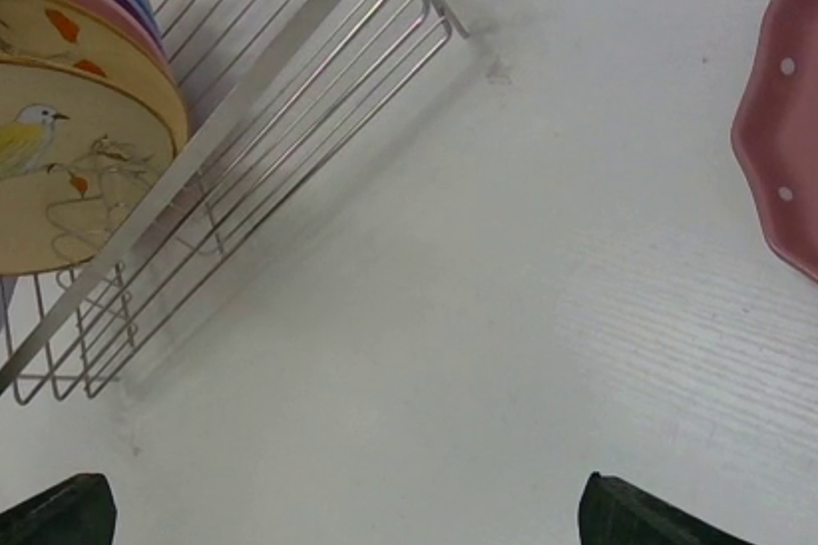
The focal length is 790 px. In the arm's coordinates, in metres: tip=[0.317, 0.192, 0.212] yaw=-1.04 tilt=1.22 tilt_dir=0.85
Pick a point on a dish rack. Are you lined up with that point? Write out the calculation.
Dish rack: at (301, 12)
Where the gripper would land, going straight down: (707, 532)
Error right in the image ≈ -0.114 m
Error up in the image ≈ 0.229 m
Image right, in the arm's axes = (cos(yaw), sin(yaw)) = (cos(-1.04), sin(-1.04)) = (0.506, -0.862)
Image up, in the arm's axes = (-sin(yaw), cos(yaw)) = (0.862, 0.506)
Move = error right × image right + error up × image up = -0.114 × (0.506, -0.862) + 0.229 × (0.862, 0.506) = (0.140, 0.214) m
Goal = tip + move = (0.317, 0.192) + (0.140, 0.214) = (0.457, 0.406) m
Distance to move = √(0.140² + 0.214²) = 0.256 m
Lined up (within 0.02 m)? 0.256 ≥ 0.02, so no
